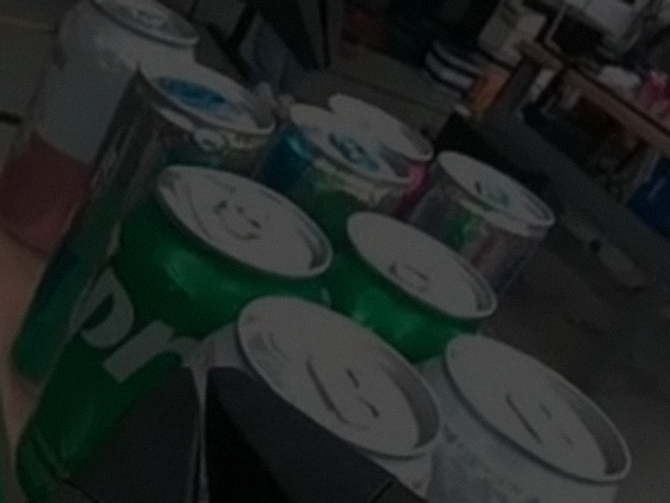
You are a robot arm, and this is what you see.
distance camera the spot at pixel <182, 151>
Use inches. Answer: about 11.6 inches
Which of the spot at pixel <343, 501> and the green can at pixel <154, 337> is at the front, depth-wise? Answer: the spot at pixel <343, 501>
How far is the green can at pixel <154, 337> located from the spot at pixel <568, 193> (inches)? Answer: about 134.0 inches
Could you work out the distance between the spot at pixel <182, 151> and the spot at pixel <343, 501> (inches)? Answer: about 9.2 inches
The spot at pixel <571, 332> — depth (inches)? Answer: about 142.8 inches
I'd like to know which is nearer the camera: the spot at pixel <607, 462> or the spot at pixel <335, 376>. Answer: the spot at pixel <335, 376>
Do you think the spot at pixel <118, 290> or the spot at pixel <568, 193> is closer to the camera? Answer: the spot at pixel <118, 290>
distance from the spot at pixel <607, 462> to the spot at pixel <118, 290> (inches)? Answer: about 5.4 inches
